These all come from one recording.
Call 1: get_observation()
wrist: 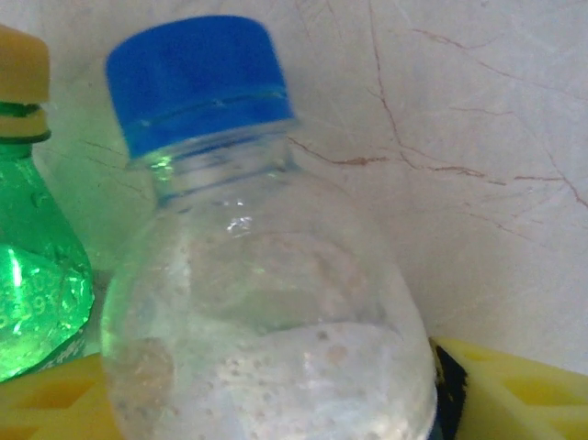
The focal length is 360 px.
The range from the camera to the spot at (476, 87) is 8 centimeters.
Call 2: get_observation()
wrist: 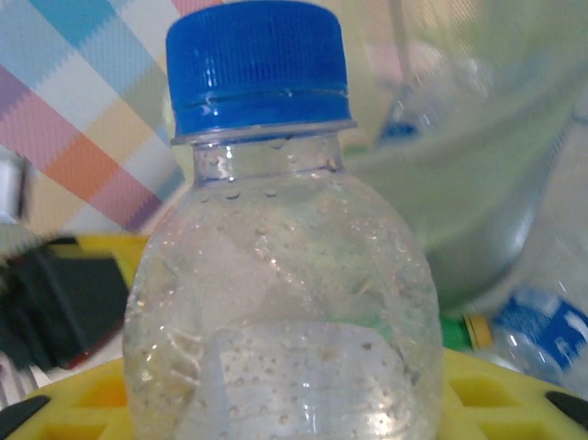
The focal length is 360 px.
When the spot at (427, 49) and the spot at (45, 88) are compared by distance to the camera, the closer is the spot at (427, 49).
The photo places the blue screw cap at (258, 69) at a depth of 6 centimeters.
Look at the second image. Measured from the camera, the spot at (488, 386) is 7 centimeters away.
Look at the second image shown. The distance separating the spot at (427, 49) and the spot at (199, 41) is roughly 36 centimeters.
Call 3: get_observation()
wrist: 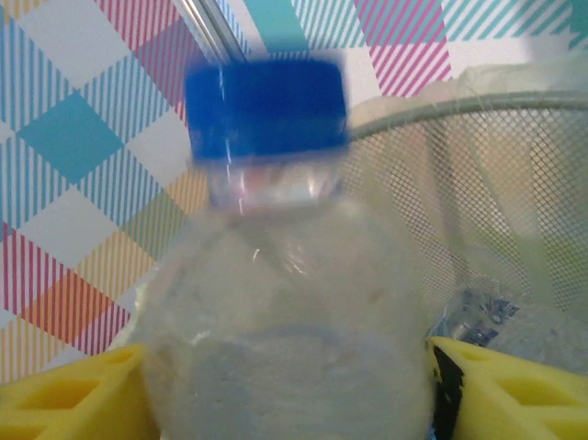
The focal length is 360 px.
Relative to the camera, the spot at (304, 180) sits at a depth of 9 centimeters.
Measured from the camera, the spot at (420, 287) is 28 centimeters away.
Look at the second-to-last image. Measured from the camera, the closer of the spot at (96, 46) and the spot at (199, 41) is the spot at (199, 41).
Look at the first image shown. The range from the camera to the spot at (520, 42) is 8 centimeters.
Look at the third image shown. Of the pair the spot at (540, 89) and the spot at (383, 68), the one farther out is the spot at (383, 68).
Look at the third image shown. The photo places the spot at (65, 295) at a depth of 52 centimeters.
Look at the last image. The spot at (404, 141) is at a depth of 21 centimeters.
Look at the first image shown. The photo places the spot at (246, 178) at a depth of 7 centimeters.
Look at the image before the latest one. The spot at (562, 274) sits 31 centimeters from the camera.
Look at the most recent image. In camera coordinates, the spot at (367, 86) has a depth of 41 centimeters.
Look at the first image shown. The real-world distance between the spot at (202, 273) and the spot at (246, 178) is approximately 2 centimeters.
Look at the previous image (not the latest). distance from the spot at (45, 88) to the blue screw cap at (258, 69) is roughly 61 centimeters
